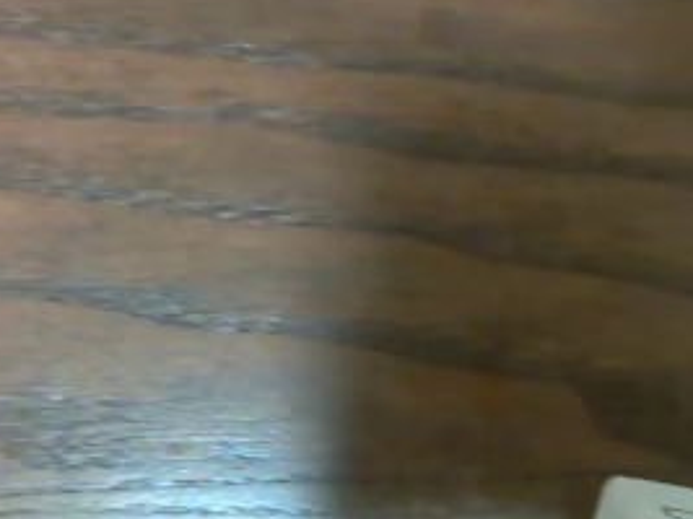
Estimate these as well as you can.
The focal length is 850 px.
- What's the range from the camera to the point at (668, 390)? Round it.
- 11 centimetres
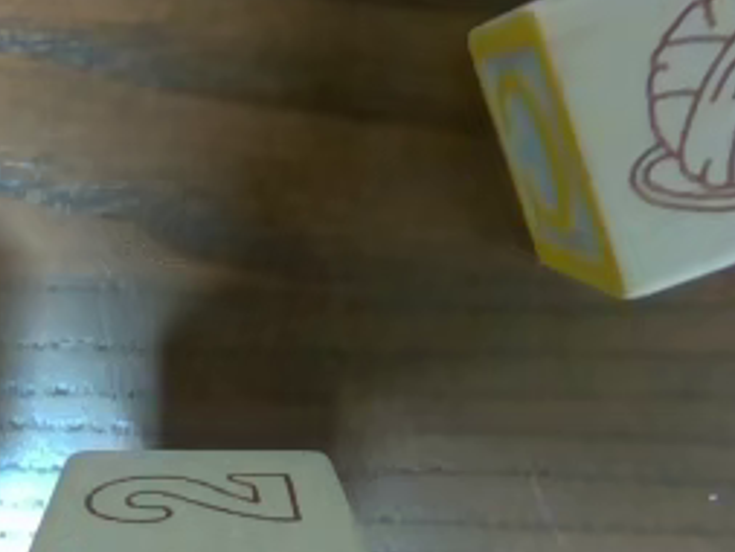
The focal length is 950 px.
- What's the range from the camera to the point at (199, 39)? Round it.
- 12 centimetres
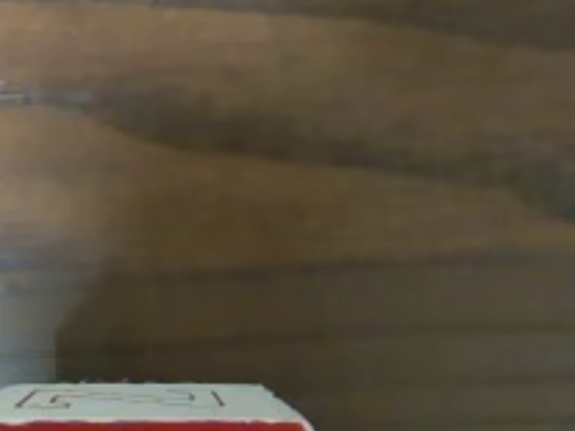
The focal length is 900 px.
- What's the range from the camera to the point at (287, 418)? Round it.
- 7 centimetres
